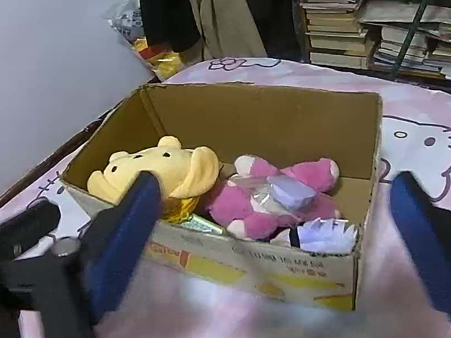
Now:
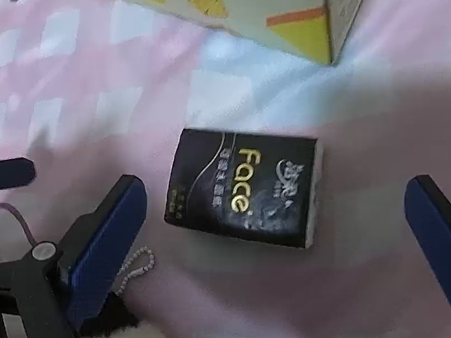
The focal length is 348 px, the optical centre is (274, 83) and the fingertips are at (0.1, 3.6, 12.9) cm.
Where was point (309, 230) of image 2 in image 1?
out of view
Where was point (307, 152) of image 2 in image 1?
out of view
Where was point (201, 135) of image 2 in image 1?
out of view
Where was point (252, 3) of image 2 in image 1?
[306, 293]
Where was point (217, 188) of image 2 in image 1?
out of view
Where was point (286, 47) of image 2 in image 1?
[324, 307]
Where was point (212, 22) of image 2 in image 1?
[269, 296]
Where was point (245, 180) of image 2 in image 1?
out of view
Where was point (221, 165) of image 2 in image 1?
out of view
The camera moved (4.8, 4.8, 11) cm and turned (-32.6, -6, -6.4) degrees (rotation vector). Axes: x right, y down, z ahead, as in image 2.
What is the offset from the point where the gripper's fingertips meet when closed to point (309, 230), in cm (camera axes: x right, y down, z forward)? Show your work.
Match in image 1: out of view, so can't triangulate
Estimated depth ≈ 12.7 cm
Right of the camera ≈ 1.3 cm
Down from the camera ≈ 5.8 cm
From the fingertips = (right, down, depth) − fingertips = (1.3, 5.8, 12.7) − (0.1, 3.6, 12.9) = (1.2, 2.2, -0.2) cm
Would closing now pinch that exact spot? no
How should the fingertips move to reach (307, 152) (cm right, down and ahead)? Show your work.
Match in image 1: out of view, so can't triangulate
Estimated depth ≈ 13.8 cm
Right of the camera = (x − centre x) × depth / focal length = (307 − 274) × 13.8 / 348 = 1.3 cm
Down from the camera = (y − centre y) × depth / focal length = (152 − 83) × 13.8 / 348 = 2.7 cm
From the fingertips = (right, down, depth) − fingertips = (1.3, 2.7, 13.8) − (0.1, 3.6, 12.9) = (1.2, -0.9, 0.9) cm
Would closing now pinch that exact spot? maybe
